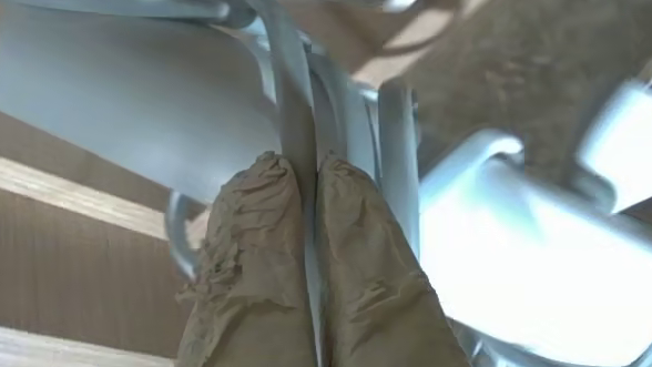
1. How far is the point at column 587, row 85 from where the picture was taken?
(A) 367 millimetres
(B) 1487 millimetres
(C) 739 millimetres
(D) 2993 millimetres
(A) 367 millimetres
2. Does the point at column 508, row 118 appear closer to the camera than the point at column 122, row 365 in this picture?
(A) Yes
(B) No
(B) No
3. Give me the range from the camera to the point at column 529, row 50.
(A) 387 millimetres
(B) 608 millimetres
(A) 387 millimetres
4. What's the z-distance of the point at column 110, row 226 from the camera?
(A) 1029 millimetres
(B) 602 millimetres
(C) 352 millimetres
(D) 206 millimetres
(C) 352 millimetres
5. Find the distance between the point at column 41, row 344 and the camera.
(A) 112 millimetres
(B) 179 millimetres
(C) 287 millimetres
(C) 287 millimetres
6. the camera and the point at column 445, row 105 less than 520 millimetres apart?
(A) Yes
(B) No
(A) Yes
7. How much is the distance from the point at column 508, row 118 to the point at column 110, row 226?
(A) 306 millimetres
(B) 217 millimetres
(B) 217 millimetres
